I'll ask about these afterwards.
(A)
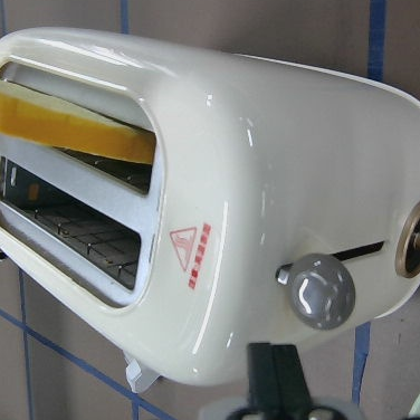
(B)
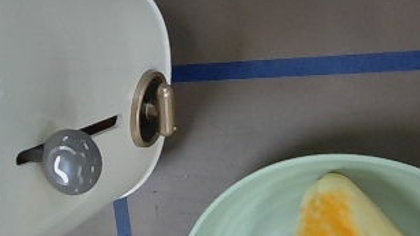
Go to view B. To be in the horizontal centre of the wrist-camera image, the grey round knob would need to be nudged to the right.
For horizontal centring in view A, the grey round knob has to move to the left.
